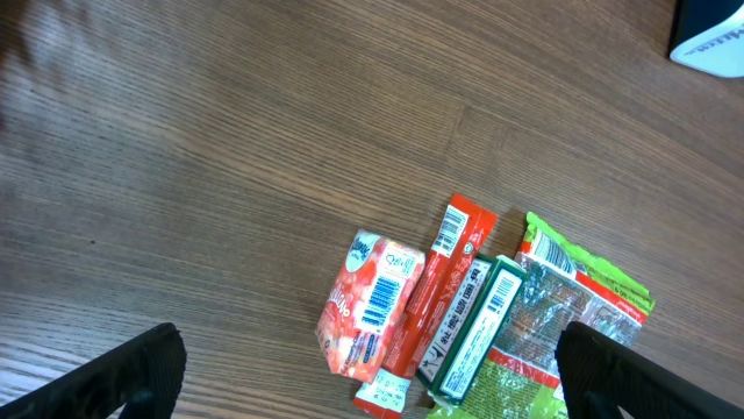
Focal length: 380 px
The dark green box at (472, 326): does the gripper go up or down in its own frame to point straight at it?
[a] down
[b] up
[a]
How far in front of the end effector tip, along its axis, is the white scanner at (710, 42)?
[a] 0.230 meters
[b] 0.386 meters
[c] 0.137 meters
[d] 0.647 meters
[a]
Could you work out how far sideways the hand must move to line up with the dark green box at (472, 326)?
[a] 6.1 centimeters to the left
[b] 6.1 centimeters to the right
[b]
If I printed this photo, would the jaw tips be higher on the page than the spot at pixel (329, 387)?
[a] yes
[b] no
[a]
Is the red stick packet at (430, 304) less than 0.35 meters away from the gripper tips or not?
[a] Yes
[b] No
[a]
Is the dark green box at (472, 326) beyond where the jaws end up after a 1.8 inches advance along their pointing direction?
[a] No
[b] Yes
[b]
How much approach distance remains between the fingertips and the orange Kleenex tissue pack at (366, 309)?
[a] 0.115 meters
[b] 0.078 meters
[b]
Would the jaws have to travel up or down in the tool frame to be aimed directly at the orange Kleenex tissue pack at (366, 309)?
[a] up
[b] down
[b]
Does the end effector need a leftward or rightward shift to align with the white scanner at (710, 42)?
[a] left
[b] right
[b]
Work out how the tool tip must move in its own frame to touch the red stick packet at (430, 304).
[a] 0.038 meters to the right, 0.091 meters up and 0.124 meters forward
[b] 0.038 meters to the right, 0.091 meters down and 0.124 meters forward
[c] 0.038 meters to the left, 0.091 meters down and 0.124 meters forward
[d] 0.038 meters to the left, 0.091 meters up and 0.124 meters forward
[b]
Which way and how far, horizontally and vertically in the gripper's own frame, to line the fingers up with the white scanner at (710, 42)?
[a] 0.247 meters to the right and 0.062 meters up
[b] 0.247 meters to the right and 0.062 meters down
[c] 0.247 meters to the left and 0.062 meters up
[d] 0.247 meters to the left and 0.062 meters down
[a]
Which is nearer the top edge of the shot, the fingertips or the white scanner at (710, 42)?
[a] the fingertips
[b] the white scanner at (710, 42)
[b]
